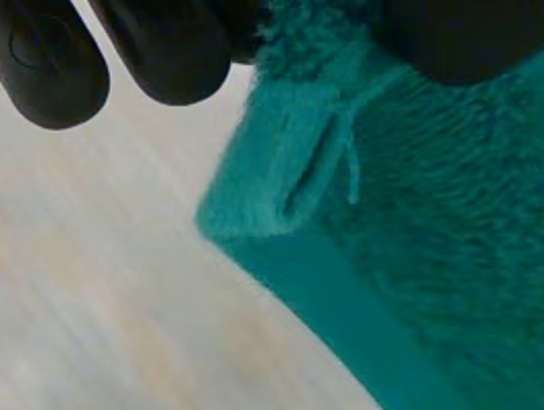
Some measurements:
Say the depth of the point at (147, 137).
Estimated at 21.9 inches.

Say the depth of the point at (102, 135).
Estimated at 22.0 inches.

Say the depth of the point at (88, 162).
Estimated at 21.8 inches.

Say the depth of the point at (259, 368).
Estimated at 20.1 inches.

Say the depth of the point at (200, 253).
Estimated at 20.9 inches.

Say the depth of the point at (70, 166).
Estimated at 21.9 inches.

